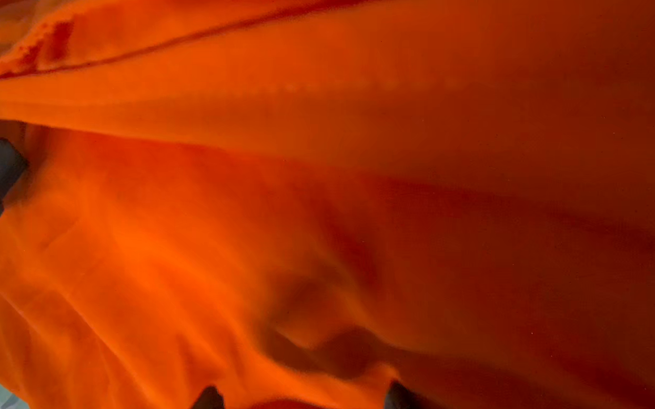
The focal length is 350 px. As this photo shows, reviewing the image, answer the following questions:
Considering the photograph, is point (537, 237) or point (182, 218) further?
point (182, 218)

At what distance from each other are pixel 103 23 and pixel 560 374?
0.426ft

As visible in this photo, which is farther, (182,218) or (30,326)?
(30,326)

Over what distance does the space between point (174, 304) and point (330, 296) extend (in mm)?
59

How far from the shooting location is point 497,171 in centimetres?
6.5

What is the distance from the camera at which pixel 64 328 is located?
0.154 meters

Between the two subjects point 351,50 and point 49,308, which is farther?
point 49,308

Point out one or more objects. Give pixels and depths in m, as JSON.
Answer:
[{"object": "waistband", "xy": [304, 394], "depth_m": 0.101}]

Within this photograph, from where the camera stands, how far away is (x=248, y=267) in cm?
9.6

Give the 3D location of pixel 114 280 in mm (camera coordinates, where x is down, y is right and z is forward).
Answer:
(27, -82, 129)

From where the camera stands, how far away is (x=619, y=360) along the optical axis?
0.068 meters

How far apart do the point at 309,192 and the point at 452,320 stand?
4.1 centimetres

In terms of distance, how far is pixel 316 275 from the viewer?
91mm

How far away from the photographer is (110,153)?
0.361ft

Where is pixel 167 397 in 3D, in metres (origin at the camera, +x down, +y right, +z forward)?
(0.066, -0.059, 0.125)

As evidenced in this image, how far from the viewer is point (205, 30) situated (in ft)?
0.252

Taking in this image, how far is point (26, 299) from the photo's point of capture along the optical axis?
0.160 meters
